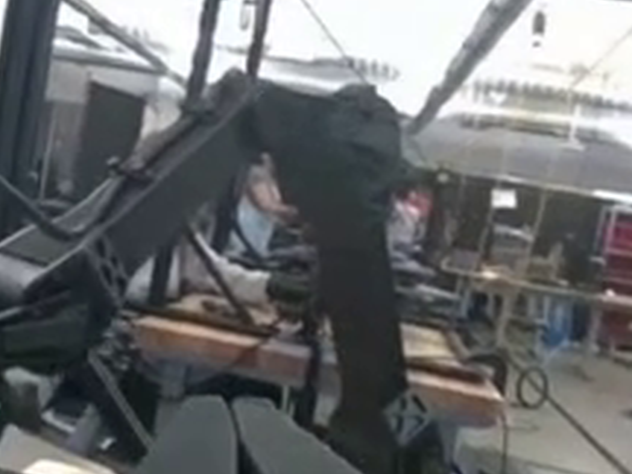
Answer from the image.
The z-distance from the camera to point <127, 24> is four hundred forty-nine centimetres.
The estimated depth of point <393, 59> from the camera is five hundred centimetres.
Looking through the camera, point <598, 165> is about five hundred eighteen centimetres away.
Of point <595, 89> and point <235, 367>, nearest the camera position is point <235, 367>.
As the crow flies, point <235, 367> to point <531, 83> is three hundred fifty-nine centimetres.
